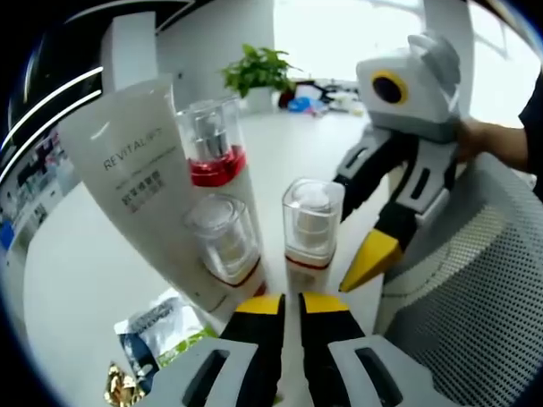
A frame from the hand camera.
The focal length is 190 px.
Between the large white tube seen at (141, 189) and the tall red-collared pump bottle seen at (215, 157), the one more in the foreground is the large white tube.
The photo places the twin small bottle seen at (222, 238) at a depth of 0.08 m.
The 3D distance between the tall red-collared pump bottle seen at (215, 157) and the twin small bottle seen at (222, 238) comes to 0.05 m.
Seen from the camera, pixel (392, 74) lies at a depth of 0.08 m.
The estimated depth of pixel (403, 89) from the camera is 0.08 m.
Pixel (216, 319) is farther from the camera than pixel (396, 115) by 0.04 m.
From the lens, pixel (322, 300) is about 0.09 m away.
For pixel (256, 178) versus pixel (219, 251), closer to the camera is pixel (219, 251).
